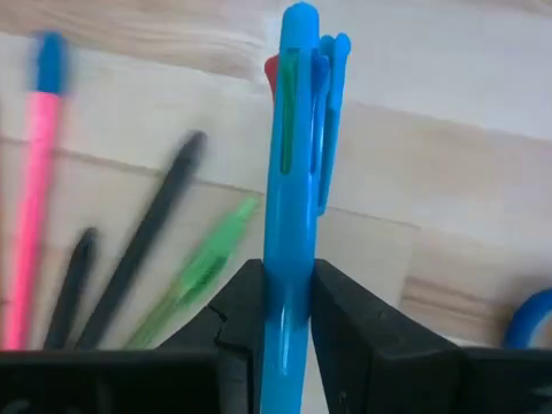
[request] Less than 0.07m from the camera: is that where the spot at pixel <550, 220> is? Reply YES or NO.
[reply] NO
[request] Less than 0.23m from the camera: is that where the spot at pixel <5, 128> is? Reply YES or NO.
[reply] YES
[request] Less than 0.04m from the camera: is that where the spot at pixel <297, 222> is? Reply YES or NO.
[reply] NO
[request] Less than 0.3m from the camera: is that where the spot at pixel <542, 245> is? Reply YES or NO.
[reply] YES
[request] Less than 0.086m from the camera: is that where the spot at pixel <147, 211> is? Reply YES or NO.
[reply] NO
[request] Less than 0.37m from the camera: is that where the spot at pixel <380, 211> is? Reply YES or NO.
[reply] YES
